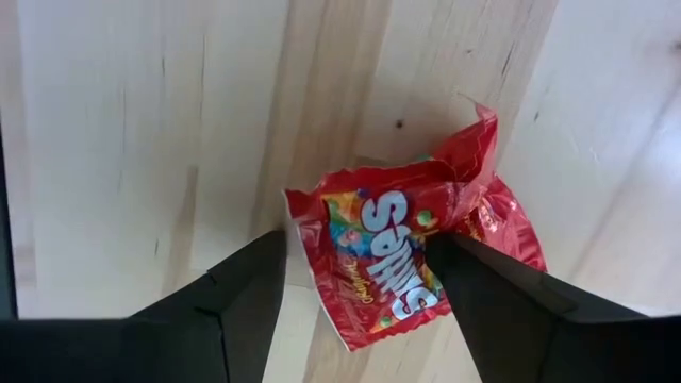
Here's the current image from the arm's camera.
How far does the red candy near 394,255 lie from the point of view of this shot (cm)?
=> 9.3 cm
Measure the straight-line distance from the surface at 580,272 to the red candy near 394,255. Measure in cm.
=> 6.8 cm
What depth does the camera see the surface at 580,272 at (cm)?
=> 11.3 cm
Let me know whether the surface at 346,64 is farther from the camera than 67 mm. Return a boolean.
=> true
